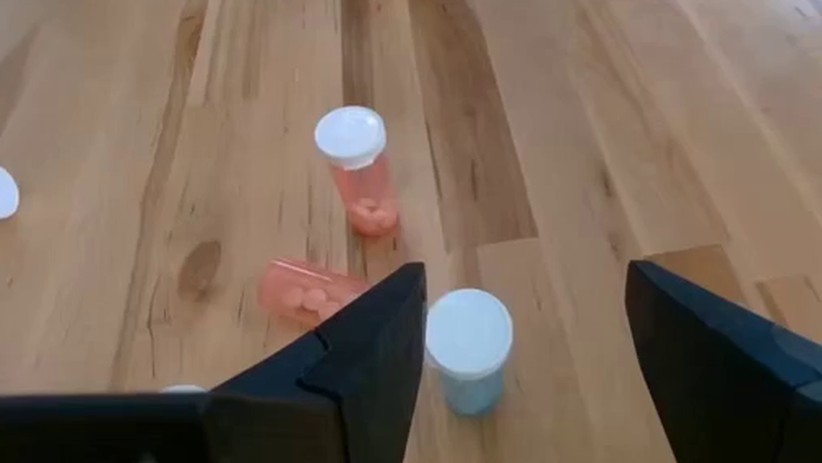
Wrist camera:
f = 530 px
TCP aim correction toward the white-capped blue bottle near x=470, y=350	Left 1.5cm, down 3.9cm
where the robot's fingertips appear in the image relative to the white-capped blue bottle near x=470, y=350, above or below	Above
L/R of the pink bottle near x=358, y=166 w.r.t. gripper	Left
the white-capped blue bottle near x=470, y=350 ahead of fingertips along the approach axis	2.9cm
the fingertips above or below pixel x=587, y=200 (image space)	Below
